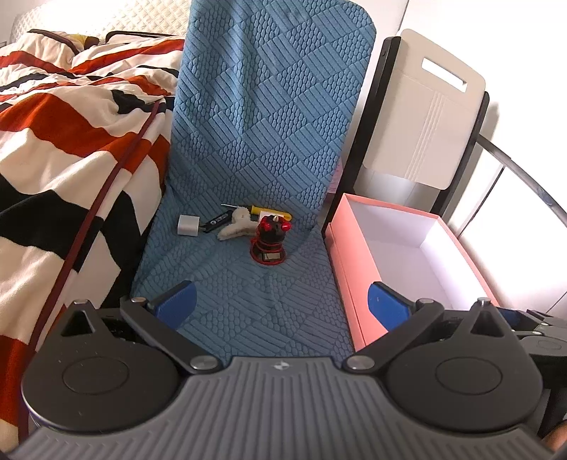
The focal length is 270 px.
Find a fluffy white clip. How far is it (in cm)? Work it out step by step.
Pixel: (236, 223)
Edges: (234, 210), (238, 237)
Apparent size = √((238 - 234)² + (237 - 210)²) = 27 px
Physical size ≈ 5.7 cm
Distance from the camera = focal length × physical size / apparent size = 270 × 5.7 / 27 = 57.0 cm
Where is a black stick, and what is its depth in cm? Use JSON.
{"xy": [217, 222], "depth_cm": 55.9}
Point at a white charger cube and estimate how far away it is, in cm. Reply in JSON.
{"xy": [189, 225], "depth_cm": 51.2}
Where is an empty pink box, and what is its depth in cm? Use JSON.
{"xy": [418, 248], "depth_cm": 69.4}
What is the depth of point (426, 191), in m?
0.817
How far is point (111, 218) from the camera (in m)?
0.331
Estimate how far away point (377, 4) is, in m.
1.033
